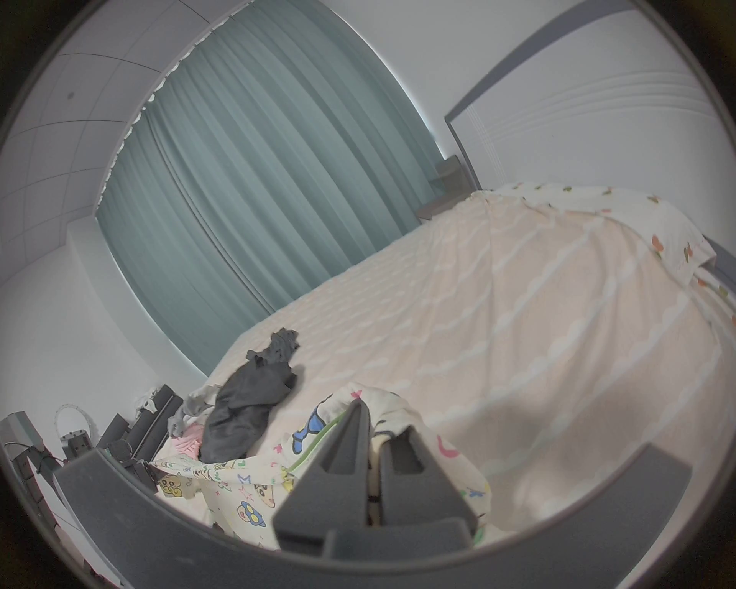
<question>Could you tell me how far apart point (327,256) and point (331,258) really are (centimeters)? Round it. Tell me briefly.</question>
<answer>I'd say 3 cm.</answer>
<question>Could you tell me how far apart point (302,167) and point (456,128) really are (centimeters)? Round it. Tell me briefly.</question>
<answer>I'd say 94 cm.</answer>
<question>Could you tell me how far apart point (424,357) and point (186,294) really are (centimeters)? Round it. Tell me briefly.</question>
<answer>I'd say 223 cm.</answer>
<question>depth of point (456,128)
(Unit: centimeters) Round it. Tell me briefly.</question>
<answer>The camera is 73 cm from point (456,128).</answer>
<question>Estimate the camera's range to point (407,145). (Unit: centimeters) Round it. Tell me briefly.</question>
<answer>Estimated at 111 cm.</answer>
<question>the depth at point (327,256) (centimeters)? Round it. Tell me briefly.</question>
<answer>Somewhere near 140 cm.</answer>
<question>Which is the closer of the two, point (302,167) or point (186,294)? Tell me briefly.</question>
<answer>Point (302,167) is nearer.</answer>
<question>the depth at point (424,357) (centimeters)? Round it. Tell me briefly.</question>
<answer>I'd estimate 31 cm.</answer>
